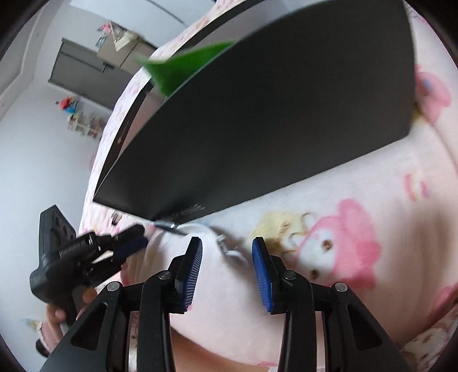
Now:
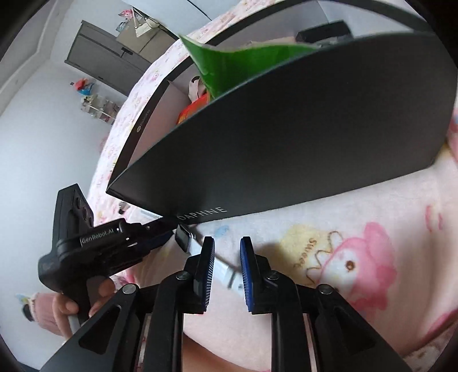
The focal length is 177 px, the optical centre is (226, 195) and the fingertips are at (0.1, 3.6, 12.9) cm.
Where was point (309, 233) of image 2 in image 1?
[282, 217]
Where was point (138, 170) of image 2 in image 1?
[117, 178]
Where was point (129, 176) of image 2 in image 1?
[110, 184]
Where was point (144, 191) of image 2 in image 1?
[128, 197]
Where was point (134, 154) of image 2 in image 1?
[113, 164]
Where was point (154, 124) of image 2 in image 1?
[131, 133]
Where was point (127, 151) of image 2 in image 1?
[108, 162]
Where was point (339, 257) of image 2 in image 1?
[315, 238]
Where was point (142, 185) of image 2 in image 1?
[124, 192]
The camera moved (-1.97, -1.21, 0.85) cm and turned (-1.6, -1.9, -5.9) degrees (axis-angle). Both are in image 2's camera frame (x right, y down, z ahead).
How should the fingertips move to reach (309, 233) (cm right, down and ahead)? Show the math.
In image 1: (282, 217)
Lens distortion: too large to triangulate
Estimated depth ≈ 13.5 cm
Right of the camera ≈ 7.0 cm
Down from the camera ≈ 3.2 cm
Offset = (right, down, depth) − fingertips = (7.0, 3.2, 13.5) − (0.1, 3.6, 12.9) = (6.9, -0.4, 0.6) cm
Between the fingers? no
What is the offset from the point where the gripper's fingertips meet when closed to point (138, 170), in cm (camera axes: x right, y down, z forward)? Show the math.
In image 1: (117, 178)
Lens distortion: too large to triangulate
Estimated depth ≈ 12.0 cm
Right of the camera ≈ -6.6 cm
Down from the camera ≈ -1.9 cm
Offset = (right, down, depth) − fingertips = (-6.6, -1.9, 12.0) − (0.1, 3.6, 12.9) = (-6.7, -5.5, -0.9) cm
Between the fingers? no
